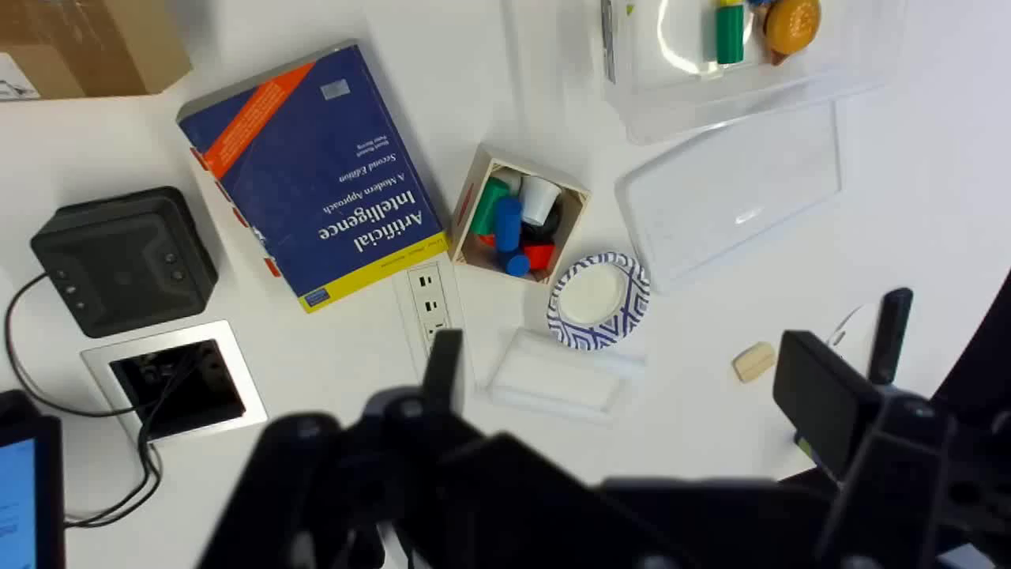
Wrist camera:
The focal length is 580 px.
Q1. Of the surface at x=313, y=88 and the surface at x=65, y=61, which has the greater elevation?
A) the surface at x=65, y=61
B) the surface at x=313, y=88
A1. A)

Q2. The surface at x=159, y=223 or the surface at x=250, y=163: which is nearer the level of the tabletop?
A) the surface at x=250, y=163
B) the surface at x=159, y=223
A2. A)

